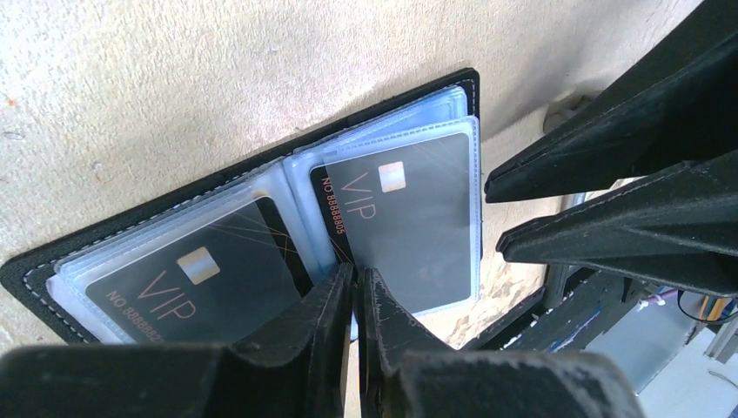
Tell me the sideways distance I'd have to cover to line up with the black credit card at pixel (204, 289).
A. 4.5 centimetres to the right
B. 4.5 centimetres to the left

B. 4.5 centimetres to the left

